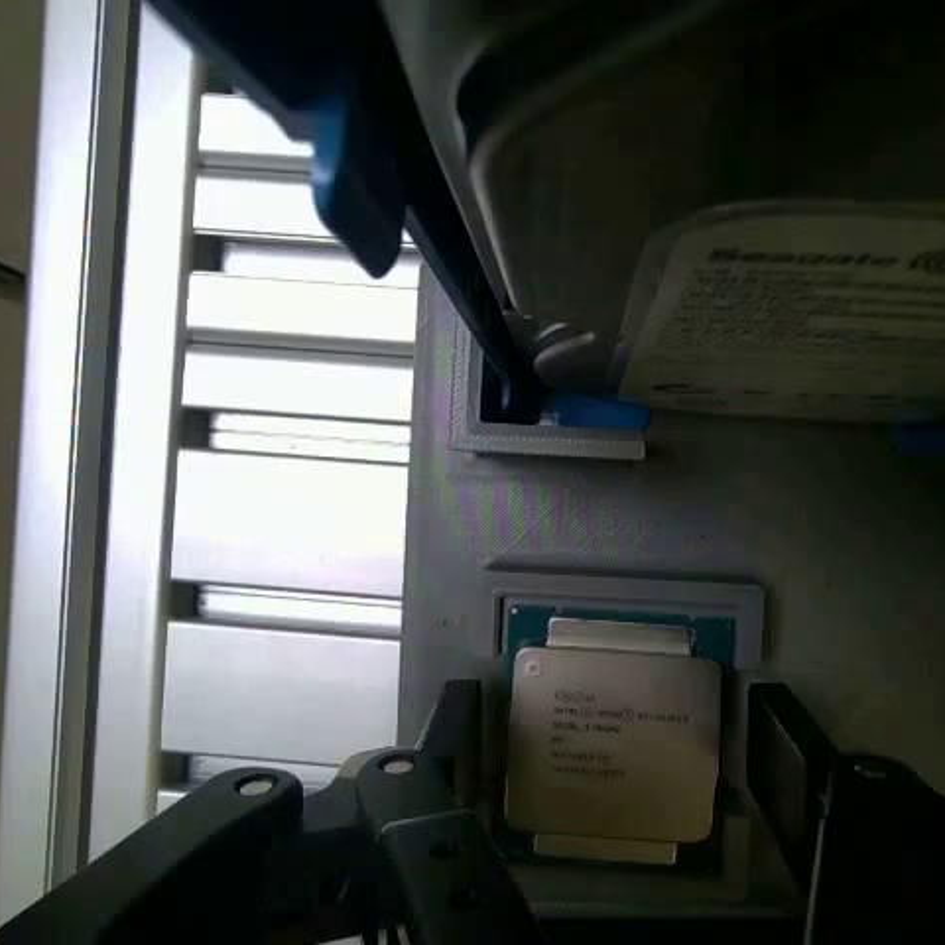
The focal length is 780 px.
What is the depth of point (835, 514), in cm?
16.3
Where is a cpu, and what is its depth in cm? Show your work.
Pixel: (617, 739)
Endpoints: (606, 860), (621, 624)
Apparent size = √((621 - 606)² + (860 - 624)²) = 236 px
True size ≈ 4.6 cm
Distance = focal length · true size / apparent size = 780 · 4.6 / 236 = 15.2 cm
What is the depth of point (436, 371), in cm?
16.6
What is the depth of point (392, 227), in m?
0.05
